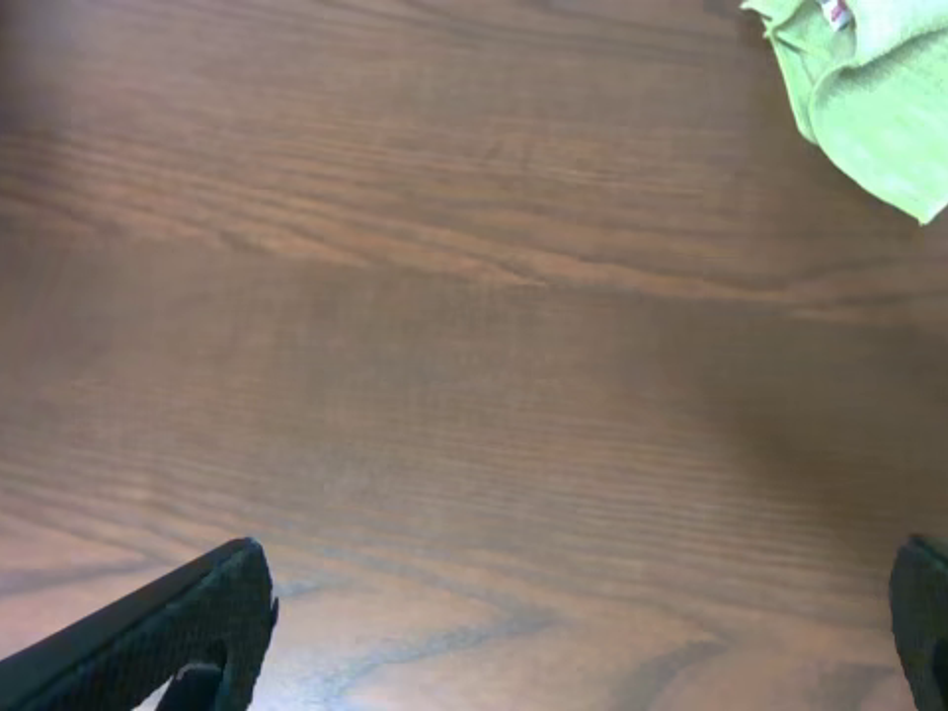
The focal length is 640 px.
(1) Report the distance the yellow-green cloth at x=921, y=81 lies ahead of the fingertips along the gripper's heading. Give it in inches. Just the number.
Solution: 13.6
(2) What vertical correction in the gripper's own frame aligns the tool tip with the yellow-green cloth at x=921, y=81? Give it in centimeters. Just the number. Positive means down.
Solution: -6.1
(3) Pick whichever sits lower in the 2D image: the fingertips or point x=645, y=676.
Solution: point x=645, y=676
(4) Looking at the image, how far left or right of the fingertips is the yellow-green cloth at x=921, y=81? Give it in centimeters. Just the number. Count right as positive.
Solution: +20.8
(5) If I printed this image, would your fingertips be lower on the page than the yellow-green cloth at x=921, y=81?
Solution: yes
